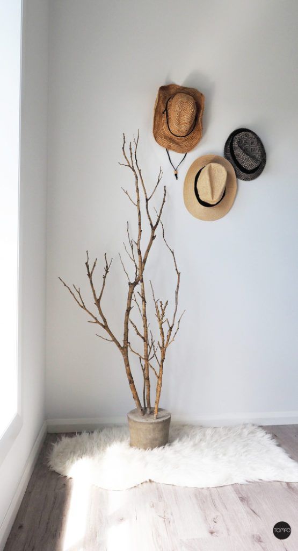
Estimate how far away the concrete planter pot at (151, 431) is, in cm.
231.6
